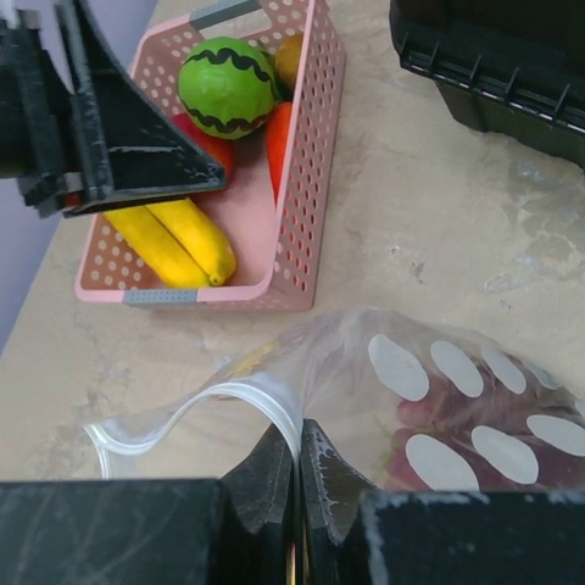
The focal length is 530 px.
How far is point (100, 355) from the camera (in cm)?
55.8
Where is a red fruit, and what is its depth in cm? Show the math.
Position in the image: (224, 145)
Edges: (185, 113), (234, 169)
Size in pixels = √((234 - 185)² + (169 - 113)²) = 74 px
True size ≈ 6.8 cm
Distance = focal length · true size / size in pixels = 530 · 6.8 / 74 = 48.7 cm
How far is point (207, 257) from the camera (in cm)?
47.2
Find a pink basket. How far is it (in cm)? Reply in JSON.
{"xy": [250, 226], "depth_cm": 50.5}
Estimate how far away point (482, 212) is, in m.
0.404
